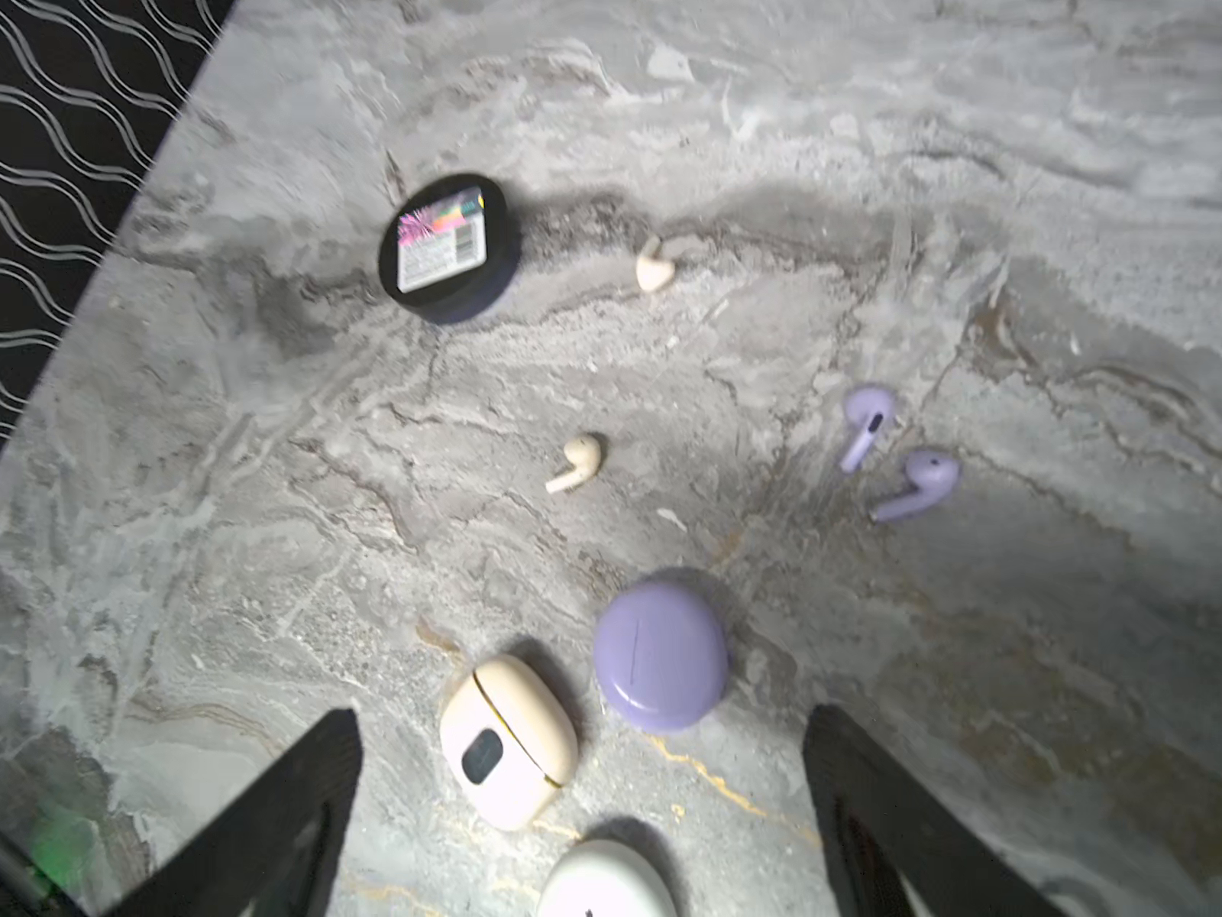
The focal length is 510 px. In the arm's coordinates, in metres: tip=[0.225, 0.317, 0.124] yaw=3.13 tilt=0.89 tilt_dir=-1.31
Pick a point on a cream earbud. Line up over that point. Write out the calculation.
Cream earbud: pixel (581, 450)
Where the gripper would land: (676, 706)
Error right in the image: about -0.037 m
Error up in the image: about 0.097 m
Image right, in the arm's axes = (cos(yaw), sin(yaw)) = (cos(3.13), sin(3.13)) = (-1.000, 0.012)
Image up, in the arm's axes = (-sin(yaw), cos(yaw)) = (-0.012, -1.000)
Move = error right * image right + error up * image up = -0.037 * (-1.000, 0.012) + 0.097 * (-0.012, -1.000) = (0.036, -0.097) m
New position = tip + move = (0.225, 0.317) + (0.036, -0.097) = (0.261, 0.220) m
Distance to move = sqrt(0.036^2 + (-0.097)^2) = 0.103 m
Lined up before the move (within 0.02 m)? 0.103 >= 0.02, so no
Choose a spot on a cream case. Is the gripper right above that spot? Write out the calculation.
Cream case: pixel (510, 746)
Where the gripper would land: (676, 706)
Error right in the image: about -0.061 m
Error up in the image: about -0.014 m
Image right, in the arm's axes = (cos(yaw), sin(yaw)) = (cos(3.13), sin(3.13)) = (-1.000, 0.012)
Image up, in the arm's axes = (-sin(yaw), cos(yaw)) = (-0.012, -1.000)
Move = error right * image right + error up * image up = -0.061 * (-1.000, 0.012) + (-0.014) * (-0.012, -1.000) = (0.061, 0.013) m
New position = tip + move = (0.225, 0.317) + (0.061, 0.013) = (0.286, 0.330) m
Distance to move = sqrt(0.061^2 + 0.013^2) = 0.062 m
Lined up (within 0.02 m)? 0.062 >= 0.02, so no
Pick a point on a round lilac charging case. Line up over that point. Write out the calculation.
Round lilac charging case: pixel (657, 635)
Where the gripper would land: (676, 706)
Error right in the image: about -0.005 m
Error up in the image: about 0.022 m
Image right, in the arm's axes = (cos(yaw), sin(yaw)) = (cos(3.13), sin(3.13)) = (-1.000, 0.012)
Image up, in the arm's axes = (-sin(yaw), cos(yaw)) = (-0.012, -1.000)
Move = error right * image right + error up * image up = -0.005 * (-1.000, 0.012) + 0.022 * (-0.012, -1.000) = (0.005, -0.022) m
New position = tip + move = (0.225, 0.317) + (0.005, -0.022) = (0.230, 0.295) m
Distance to move = sqrt(0.005^2 + (-0.022)^2) = 0.023 m
Lined up before the move (within 0.02 m)? 0.023 >= 0.02, so no
